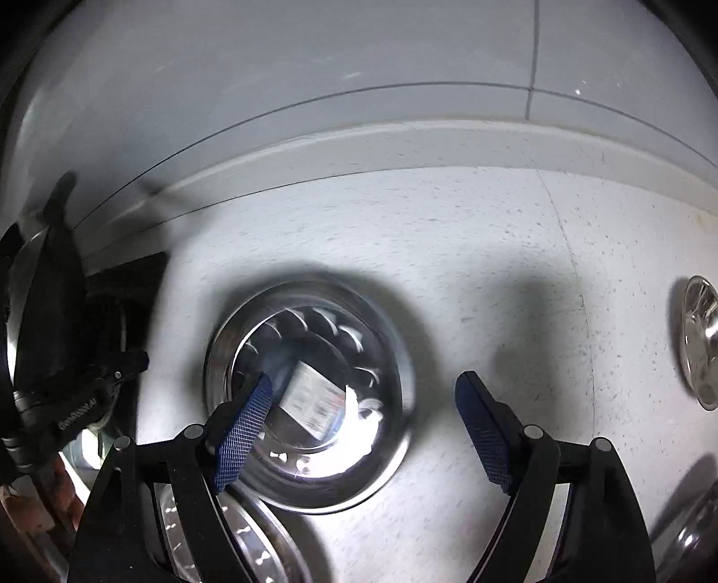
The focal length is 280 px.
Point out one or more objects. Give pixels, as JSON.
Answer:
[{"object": "paper label", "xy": [310, 395]}]

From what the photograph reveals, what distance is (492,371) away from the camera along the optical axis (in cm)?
16.6

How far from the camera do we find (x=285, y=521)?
0.15 metres

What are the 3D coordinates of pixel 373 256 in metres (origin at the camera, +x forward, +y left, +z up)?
(0.223, -0.013, 0.038)

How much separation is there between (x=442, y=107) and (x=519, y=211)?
0.371 feet

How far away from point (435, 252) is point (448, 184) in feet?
0.27

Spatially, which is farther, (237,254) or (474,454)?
(237,254)

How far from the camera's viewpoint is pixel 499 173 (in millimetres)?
228

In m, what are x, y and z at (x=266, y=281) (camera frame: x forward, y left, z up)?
(0.240, 0.083, 0.019)

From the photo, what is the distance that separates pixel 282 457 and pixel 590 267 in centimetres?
28.4

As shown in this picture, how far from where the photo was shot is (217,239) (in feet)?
0.93

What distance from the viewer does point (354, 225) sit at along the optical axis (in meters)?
0.24

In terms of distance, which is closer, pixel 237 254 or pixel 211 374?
pixel 211 374

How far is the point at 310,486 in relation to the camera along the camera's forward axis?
0.492 feet

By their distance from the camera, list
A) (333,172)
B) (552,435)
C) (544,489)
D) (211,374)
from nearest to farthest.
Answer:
(544,489) → (552,435) → (211,374) → (333,172)

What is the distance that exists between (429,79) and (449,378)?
21.3 centimetres

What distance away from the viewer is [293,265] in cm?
23.9

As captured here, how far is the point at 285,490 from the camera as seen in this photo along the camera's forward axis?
148mm
